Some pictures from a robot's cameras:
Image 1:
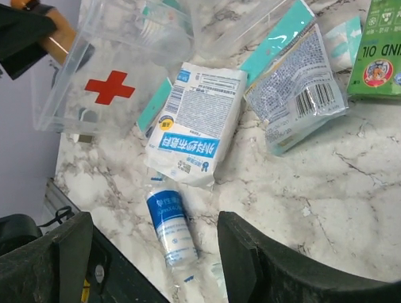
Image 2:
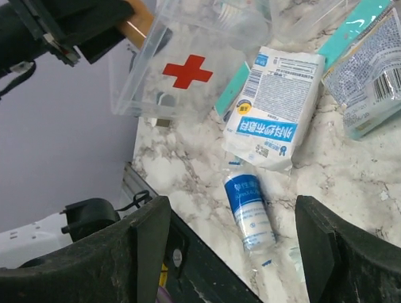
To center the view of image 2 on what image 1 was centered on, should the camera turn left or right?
Right
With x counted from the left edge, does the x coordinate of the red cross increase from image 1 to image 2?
Yes
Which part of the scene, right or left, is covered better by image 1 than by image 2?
Right
